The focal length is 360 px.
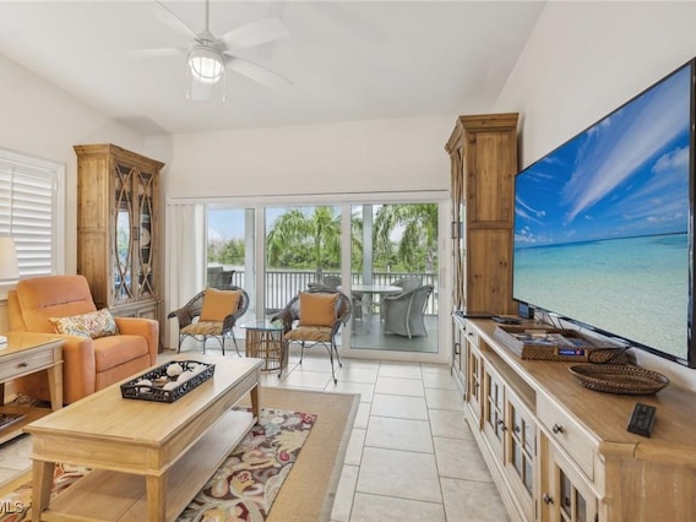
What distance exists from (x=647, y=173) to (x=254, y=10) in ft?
8.13

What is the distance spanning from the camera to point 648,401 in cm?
118

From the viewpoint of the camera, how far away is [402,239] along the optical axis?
444 cm

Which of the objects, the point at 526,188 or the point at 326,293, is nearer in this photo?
the point at 526,188

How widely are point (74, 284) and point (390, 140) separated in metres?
3.69

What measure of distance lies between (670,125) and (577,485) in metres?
1.14

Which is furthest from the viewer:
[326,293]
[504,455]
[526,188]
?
[326,293]

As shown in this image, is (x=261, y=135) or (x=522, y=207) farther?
(x=261, y=135)

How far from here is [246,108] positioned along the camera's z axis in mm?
3953

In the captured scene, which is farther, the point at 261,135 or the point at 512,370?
the point at 261,135

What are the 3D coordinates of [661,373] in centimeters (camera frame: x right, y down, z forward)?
(118, 42, 142)

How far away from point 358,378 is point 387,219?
6.21 feet

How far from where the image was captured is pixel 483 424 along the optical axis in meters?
2.30

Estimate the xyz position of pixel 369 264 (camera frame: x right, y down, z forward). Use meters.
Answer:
(0.26, 0.04, 4.50)

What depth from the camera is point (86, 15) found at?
8.31ft

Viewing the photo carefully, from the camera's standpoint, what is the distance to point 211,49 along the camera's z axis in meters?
2.14

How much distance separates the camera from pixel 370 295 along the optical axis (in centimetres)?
448

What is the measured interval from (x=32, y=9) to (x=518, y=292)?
13.0 feet

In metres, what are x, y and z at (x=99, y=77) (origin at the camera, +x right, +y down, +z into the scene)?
(-2.38, -1.75, 3.35)

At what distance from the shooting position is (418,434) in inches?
102

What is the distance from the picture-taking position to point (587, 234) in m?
1.58

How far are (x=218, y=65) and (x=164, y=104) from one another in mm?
2102

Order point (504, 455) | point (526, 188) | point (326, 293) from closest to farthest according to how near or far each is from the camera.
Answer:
point (504, 455) < point (526, 188) < point (326, 293)
